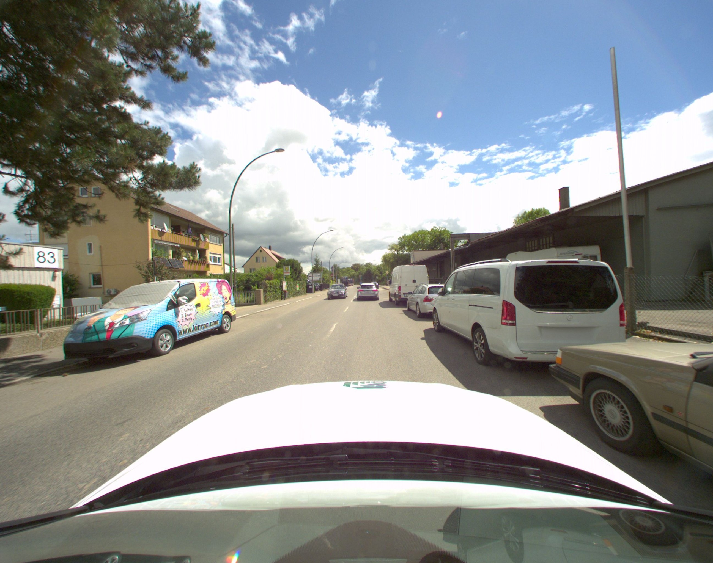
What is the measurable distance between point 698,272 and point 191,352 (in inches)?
779

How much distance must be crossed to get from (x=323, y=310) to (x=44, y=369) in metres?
9.96

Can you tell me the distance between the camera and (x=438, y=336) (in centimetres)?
734

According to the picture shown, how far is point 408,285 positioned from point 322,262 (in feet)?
163

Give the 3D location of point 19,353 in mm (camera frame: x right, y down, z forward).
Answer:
(-8348, 1775, 6523)

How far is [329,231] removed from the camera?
4260cm

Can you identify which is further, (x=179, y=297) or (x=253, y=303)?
(x=253, y=303)

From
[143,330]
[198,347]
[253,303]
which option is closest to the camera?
[143,330]

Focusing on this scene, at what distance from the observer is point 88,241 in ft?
80.1

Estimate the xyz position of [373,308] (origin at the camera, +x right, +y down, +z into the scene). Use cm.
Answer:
(71, 160, 1514)

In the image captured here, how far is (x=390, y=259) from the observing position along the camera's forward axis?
77.0 meters

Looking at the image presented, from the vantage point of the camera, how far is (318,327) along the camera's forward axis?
904 cm

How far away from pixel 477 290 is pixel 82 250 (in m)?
33.9

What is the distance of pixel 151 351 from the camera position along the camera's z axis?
6.07m

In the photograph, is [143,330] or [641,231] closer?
[143,330]

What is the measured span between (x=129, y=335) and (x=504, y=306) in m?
7.27

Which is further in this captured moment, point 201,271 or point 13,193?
point 201,271

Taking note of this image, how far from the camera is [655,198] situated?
11.9m

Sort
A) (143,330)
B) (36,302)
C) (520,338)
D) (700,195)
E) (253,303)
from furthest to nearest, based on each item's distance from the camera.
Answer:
(253,303) → (36,302) → (700,195) → (143,330) → (520,338)

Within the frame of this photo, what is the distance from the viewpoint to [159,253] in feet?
85.6

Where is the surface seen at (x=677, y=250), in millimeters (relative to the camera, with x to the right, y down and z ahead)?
(14070, -1287, 11863)

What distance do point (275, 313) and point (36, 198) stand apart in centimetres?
913

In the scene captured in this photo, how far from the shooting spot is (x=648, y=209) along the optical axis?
39.1ft
